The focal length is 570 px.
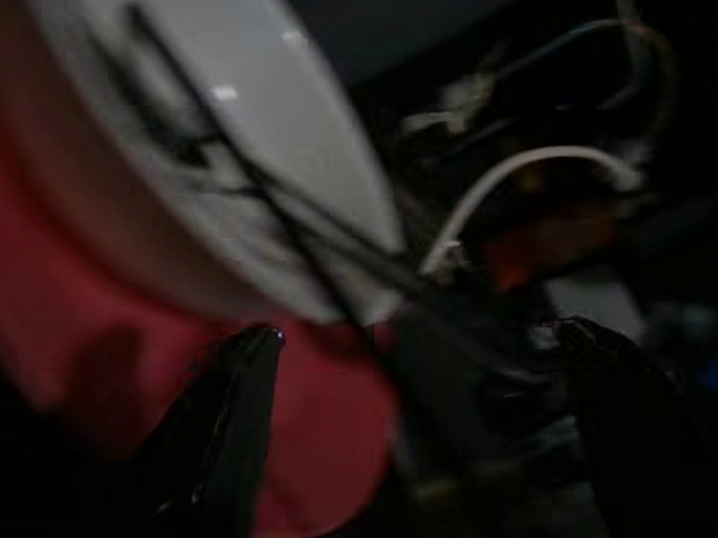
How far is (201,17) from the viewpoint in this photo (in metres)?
0.207

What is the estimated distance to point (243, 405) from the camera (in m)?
0.084

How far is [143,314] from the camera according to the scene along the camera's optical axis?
146 millimetres

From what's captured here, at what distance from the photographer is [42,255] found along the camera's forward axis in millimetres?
126

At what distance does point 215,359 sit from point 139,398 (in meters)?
0.051

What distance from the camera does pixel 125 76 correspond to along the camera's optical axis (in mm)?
165

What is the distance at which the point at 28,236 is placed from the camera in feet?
0.407

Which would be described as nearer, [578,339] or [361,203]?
[578,339]

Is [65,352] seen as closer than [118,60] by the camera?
Yes

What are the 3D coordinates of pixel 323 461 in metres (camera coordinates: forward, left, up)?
(0.187, 0.011, -0.063)

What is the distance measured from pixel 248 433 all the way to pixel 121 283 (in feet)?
0.252

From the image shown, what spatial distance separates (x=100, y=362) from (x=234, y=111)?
13.1 centimetres

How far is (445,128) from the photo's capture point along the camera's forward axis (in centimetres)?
66.0

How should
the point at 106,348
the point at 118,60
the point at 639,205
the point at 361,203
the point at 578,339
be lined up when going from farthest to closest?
the point at 639,205 > the point at 361,203 > the point at 118,60 > the point at 106,348 > the point at 578,339

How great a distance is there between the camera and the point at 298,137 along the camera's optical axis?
237mm

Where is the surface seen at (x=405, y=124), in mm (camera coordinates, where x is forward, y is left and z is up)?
(629, -53, 163)

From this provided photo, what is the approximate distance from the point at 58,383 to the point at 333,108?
0.552ft

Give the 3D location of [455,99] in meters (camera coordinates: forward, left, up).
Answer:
(0.655, -0.114, 0.200)

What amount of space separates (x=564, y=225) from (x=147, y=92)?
803 mm

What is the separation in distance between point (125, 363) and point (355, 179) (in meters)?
0.133

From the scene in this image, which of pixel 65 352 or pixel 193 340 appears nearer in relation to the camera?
pixel 65 352

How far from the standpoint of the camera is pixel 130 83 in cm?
16.6

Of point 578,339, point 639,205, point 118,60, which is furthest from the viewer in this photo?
point 639,205
